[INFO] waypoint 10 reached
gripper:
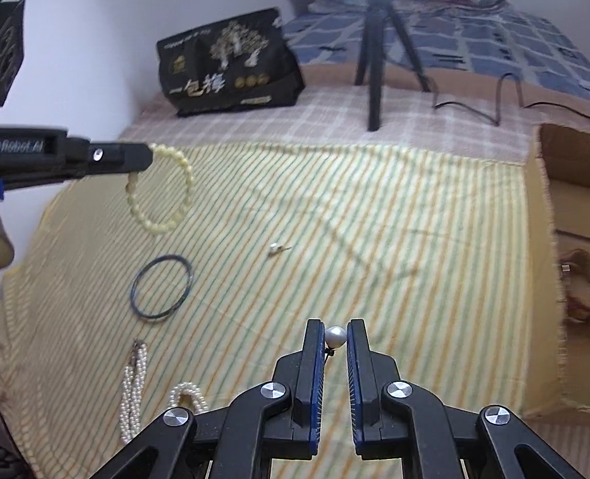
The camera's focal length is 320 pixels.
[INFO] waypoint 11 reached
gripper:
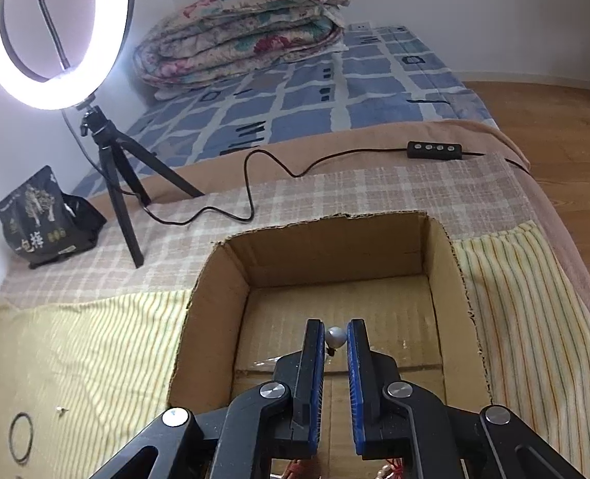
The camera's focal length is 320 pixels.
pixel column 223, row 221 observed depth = 372 mm.
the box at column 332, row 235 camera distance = 229 mm.
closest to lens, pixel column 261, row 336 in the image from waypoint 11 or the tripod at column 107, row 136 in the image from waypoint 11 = Pixel column 261, row 336 in the image from waypoint 11.
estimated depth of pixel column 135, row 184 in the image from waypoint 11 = 430 mm.
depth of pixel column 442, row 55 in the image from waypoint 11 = 1194 mm.
